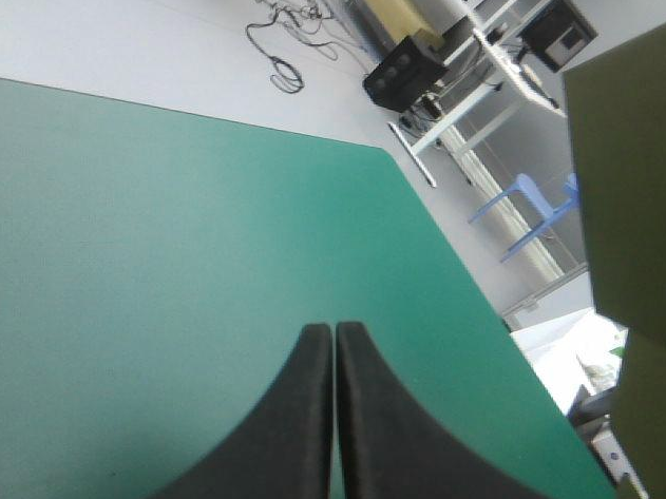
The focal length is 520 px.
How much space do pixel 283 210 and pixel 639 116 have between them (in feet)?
1.302

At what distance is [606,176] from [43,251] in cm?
38.0

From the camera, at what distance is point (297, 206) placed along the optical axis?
642 millimetres

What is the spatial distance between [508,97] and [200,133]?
470.1cm

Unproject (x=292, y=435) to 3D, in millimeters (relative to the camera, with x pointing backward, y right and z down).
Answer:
(-75, -6, 26)

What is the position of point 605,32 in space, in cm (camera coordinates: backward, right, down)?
(-406.8, 213.4, -171.0)

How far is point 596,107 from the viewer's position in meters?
0.326

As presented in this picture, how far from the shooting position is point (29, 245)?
36.7 cm

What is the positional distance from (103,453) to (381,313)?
37.6cm

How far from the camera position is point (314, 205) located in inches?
26.50

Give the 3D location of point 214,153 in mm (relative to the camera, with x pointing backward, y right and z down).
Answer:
(-583, -133, -109)

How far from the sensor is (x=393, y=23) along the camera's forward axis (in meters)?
4.903

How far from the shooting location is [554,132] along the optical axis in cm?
457.2

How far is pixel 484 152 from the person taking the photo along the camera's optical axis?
5013 mm

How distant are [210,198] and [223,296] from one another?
11.8cm

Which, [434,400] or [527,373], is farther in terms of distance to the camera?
[527,373]

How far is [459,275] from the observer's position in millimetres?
886

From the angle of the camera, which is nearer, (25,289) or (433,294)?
(25,289)

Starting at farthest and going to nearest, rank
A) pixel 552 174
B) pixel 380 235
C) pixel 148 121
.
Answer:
pixel 552 174 → pixel 380 235 → pixel 148 121

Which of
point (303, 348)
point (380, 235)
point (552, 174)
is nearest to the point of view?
point (303, 348)

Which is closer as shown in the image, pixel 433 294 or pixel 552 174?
pixel 433 294

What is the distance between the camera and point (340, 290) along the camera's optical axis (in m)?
0.606

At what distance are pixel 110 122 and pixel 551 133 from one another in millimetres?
4712
